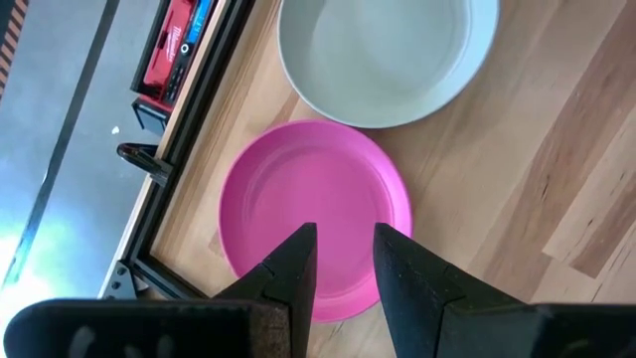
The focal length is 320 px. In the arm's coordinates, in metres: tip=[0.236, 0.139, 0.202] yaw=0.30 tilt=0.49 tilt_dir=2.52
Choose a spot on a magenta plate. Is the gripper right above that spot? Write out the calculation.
Magenta plate: pixel (314, 174)
Going straight down, the gripper lands at: (397, 208)
Offset right in the image ≈ -0.084 m
Offset up in the image ≈ 0.033 m
Image right, in the arm's axes = (cos(yaw), sin(yaw)) = (cos(0.30), sin(0.30)) = (0.955, 0.296)
Image up, in the arm's axes = (-sin(yaw), cos(yaw)) = (-0.296, 0.955)
Move = offset right × image right + offset up × image up = -0.084 × (0.955, 0.296) + 0.033 × (-0.296, 0.955) = (-0.090, 0.007) m
Target = tip + move = (0.236, 0.139) + (-0.090, 0.007) = (0.146, 0.146) m
Distance to move = √((-0.090)² + 0.007²) = 0.090 m
Lined up (within 0.02 m)? 0.090 ≥ 0.02, so no
